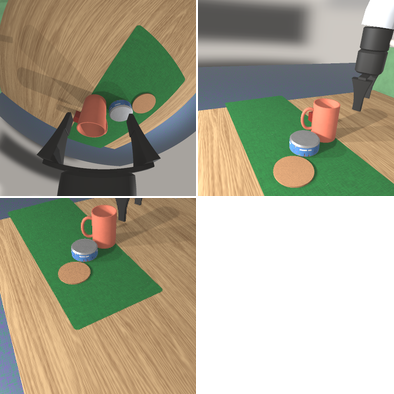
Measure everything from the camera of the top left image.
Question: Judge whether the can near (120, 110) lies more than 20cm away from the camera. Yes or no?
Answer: Yes

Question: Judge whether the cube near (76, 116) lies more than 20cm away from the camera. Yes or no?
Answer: Yes

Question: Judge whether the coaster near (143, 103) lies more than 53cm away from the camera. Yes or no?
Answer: No

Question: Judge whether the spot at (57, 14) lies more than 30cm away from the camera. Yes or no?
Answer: No

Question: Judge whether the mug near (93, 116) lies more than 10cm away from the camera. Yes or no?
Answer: Yes

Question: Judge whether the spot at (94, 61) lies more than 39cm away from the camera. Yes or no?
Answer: No

